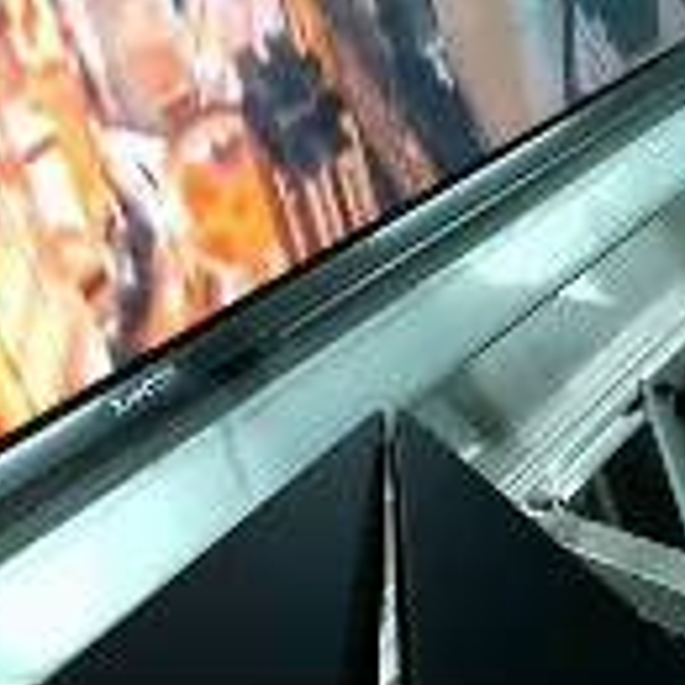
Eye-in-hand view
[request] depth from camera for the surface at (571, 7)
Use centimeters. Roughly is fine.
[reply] Measured from the camera, the surface at (571, 7) is 59 cm away.
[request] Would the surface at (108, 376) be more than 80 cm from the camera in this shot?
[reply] Nope.
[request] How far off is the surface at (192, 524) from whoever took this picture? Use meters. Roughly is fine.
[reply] The z-distance from the camera to the surface at (192, 524) is 0.42 m.
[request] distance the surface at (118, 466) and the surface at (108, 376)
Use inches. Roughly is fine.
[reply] Going straight from the surface at (118, 466) to the surface at (108, 376) covers 1 in.
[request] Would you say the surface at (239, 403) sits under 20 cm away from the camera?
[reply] Nope.
